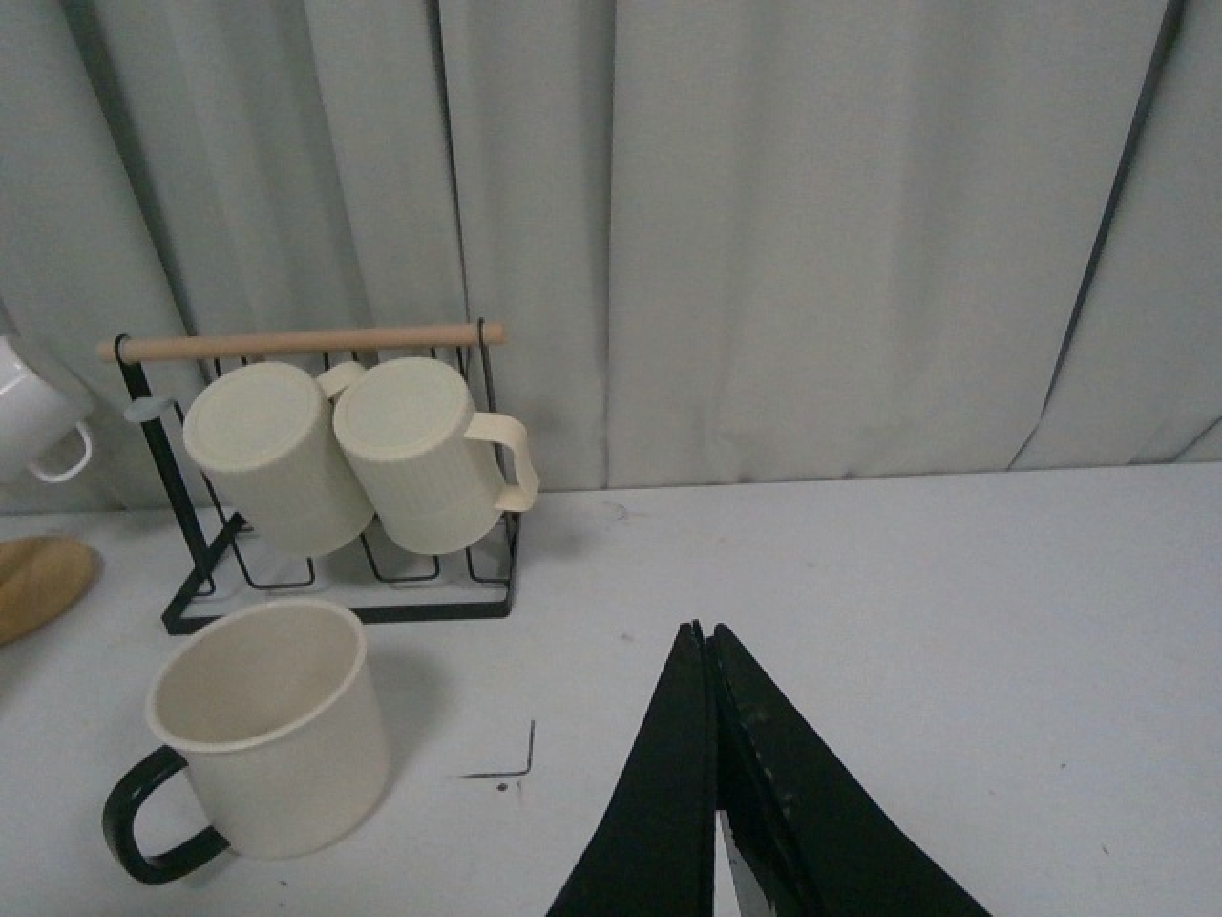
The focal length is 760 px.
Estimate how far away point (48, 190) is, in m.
0.46
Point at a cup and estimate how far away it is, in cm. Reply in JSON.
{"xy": [270, 736], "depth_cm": 30.8}
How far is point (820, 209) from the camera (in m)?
0.49
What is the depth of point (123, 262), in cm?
48.8
